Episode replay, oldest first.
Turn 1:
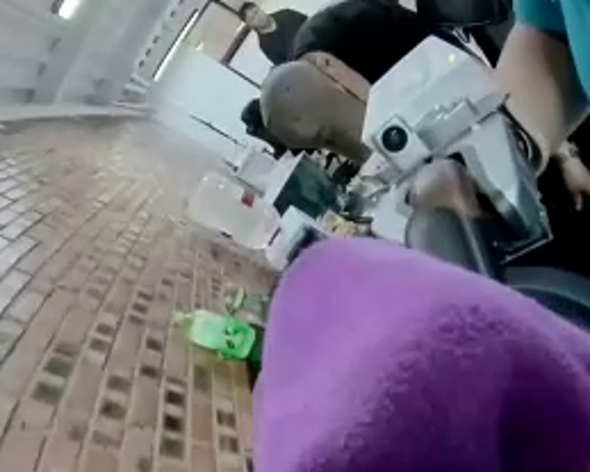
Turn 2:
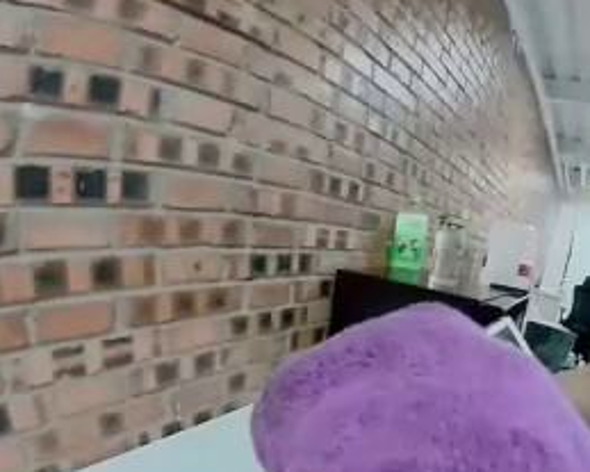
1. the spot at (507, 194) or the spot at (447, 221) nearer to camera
spot at (447, 221)
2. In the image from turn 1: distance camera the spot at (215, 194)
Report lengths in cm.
158.4
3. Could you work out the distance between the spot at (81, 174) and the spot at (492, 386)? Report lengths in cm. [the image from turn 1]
188.7
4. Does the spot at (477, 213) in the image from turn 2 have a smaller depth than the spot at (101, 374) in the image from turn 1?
Nope
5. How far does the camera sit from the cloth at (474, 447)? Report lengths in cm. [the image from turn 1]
6.0
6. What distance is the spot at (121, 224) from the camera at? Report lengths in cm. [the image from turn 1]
132.9
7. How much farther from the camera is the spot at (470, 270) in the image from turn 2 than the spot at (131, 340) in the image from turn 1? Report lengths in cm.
91.2
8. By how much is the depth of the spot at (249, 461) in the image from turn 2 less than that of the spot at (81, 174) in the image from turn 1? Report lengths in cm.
109.7
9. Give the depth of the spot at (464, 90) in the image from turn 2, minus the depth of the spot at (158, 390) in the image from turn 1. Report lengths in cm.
63.2
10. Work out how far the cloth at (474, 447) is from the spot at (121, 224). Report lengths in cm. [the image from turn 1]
146.0
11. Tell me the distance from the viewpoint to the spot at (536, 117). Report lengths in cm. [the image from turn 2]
245.8
